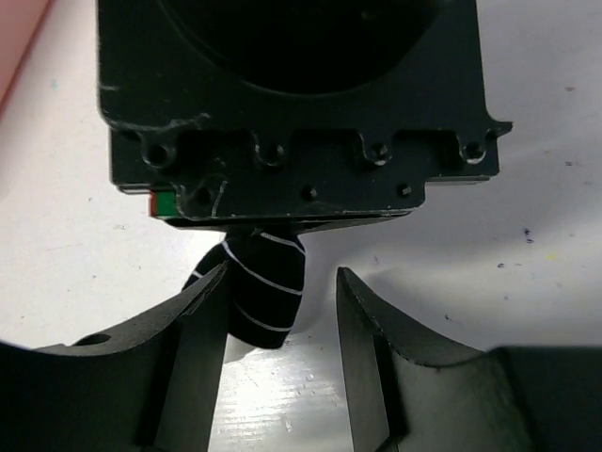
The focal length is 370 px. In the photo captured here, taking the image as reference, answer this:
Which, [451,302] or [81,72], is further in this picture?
[81,72]

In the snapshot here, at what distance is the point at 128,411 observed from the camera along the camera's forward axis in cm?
6.1

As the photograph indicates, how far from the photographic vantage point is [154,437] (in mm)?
75

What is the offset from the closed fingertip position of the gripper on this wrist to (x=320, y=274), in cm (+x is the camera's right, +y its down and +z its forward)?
(1.6, 0.5, 2.9)

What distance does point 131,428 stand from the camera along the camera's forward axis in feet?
0.215

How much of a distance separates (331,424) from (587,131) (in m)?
0.167

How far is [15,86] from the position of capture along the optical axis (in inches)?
10.44

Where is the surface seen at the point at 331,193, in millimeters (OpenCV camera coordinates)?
(7, -7, 77)

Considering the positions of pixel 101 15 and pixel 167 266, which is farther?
pixel 167 266

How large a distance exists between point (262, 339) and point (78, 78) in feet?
0.727

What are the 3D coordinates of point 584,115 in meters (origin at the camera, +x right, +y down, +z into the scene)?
(0.117, -0.046, 0.149)

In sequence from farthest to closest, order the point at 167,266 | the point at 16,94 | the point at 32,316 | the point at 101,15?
the point at 16,94
the point at 32,316
the point at 167,266
the point at 101,15

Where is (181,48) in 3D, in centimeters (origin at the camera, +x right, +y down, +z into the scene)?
(-2.2, -3.4, 6.8)

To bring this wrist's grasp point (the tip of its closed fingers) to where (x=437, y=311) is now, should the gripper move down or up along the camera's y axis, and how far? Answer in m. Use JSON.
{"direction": "down", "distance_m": 0.018}

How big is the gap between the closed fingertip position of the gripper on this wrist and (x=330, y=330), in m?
0.044

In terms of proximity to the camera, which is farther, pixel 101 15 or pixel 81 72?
pixel 81 72

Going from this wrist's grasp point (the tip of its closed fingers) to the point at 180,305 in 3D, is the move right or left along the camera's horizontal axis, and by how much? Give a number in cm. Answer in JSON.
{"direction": "left", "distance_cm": 2.6}

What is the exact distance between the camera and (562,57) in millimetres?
154

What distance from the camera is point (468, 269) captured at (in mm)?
157

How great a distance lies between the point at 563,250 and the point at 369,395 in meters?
0.117

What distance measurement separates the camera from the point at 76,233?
0.762ft

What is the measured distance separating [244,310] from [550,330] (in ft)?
0.400

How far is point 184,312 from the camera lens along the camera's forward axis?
93mm

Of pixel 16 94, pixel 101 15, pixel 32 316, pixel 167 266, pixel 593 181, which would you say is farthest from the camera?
pixel 16 94

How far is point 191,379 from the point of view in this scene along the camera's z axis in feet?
0.303

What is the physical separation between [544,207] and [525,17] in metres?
0.085

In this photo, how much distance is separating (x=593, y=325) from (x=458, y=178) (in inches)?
4.25
